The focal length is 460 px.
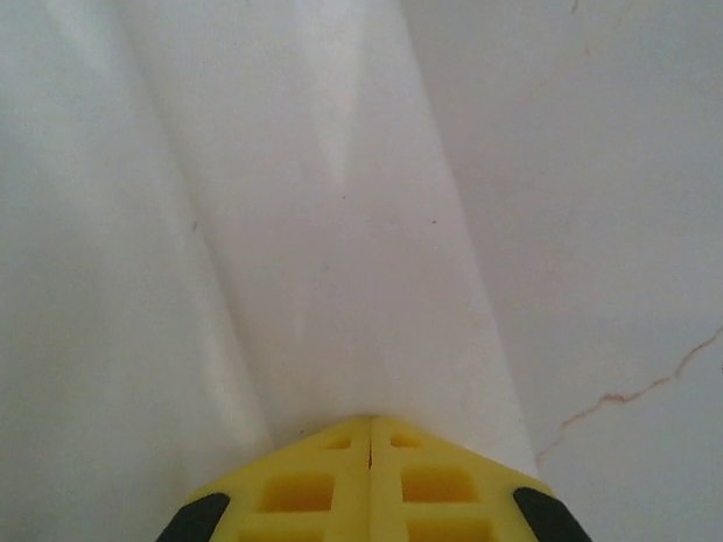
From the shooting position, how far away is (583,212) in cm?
11.3

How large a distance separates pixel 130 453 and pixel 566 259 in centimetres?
10.3

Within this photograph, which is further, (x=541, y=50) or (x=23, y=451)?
(x=541, y=50)

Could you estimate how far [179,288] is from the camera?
0.290 feet

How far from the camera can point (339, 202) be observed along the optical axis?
9.5 cm

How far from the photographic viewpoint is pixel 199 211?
0.090 meters

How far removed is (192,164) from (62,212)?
25 millimetres

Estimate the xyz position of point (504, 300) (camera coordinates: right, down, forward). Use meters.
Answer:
(0.033, 0.007, 0.104)

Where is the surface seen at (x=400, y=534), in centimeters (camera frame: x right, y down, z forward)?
(0.5, 3.2, 5.5)

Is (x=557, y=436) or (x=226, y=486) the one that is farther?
(x=557, y=436)

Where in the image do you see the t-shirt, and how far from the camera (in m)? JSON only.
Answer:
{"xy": [318, 226], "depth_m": 0.094}

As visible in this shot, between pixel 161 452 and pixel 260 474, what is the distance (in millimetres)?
29

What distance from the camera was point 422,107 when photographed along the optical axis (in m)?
0.102

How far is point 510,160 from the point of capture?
108mm

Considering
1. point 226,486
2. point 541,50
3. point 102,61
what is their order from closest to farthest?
1. point 226,486
2. point 102,61
3. point 541,50

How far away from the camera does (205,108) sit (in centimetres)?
9.0

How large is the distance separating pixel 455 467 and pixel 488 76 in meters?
0.086

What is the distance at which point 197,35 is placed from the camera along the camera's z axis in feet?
0.294
